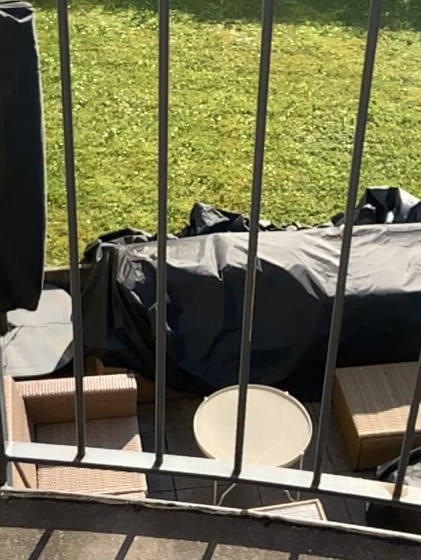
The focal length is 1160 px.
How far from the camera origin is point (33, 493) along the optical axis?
185cm

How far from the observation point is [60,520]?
1821 millimetres

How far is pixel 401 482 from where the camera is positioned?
1.87m

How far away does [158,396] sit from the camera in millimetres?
1815

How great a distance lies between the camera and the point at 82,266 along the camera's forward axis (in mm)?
1643

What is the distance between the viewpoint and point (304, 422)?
6.05ft

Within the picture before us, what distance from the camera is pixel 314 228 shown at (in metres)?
1.67
